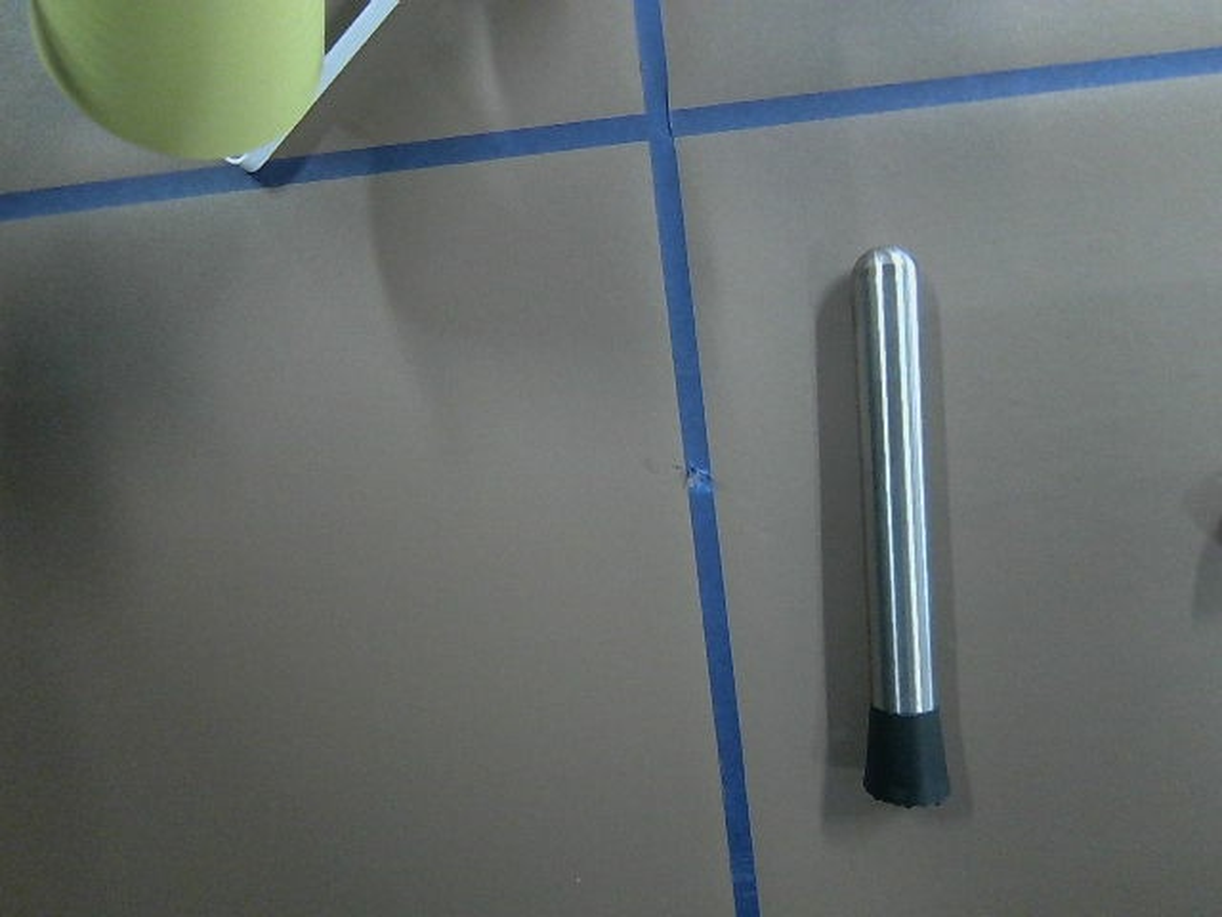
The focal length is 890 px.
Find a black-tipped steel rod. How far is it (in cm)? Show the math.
Location: (894, 514)
Edge pixels: (895, 248), (906, 806)
Size in pixels = √((906 − 895)² + (806 − 248)²) = 558 px
Physical size ≈ 20.9 cm
Distance from the camera = focal length × physical size / size in pixels = 890 × 20.9 / 558 = 33.3 cm
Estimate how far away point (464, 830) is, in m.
0.36
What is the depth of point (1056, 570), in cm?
35.2
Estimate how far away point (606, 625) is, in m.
0.35
